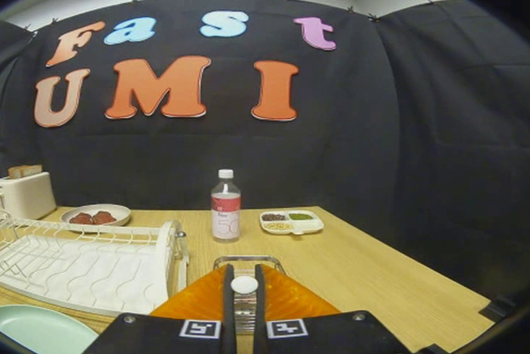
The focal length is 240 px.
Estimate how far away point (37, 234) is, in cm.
41.0
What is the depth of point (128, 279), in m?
0.313
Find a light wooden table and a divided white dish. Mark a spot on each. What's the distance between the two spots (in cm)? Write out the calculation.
Light wooden table: pixel (384, 278), depth ≈ 32.3 cm
Divided white dish: pixel (291, 221), depth ≈ 57.7 cm
Offset in the image plane ≈ 13.9 cm
Depth offset = 57.7 − 32.3 = 25.4 cm
Total distance = √(offset in the image plane² + depth offset²) = √(13.9² + 25.4²) = 29.0 cm
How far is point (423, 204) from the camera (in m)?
0.665
